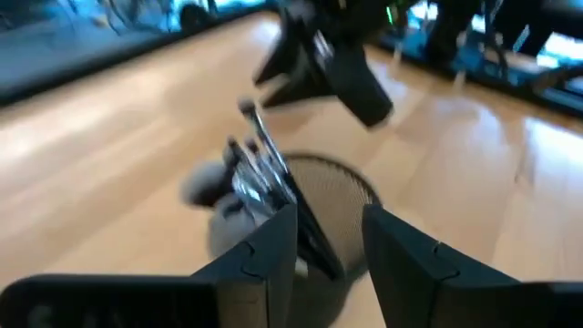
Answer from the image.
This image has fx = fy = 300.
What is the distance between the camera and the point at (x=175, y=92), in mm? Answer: approx. 407 millimetres
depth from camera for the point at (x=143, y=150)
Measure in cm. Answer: approx. 32.3 centimetres
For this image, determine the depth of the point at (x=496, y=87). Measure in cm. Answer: approx. 47.2 centimetres
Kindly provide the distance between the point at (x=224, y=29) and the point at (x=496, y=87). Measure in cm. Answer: approx. 49.4 centimetres
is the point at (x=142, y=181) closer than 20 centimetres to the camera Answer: nope
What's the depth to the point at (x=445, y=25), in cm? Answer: approx. 45.2 centimetres
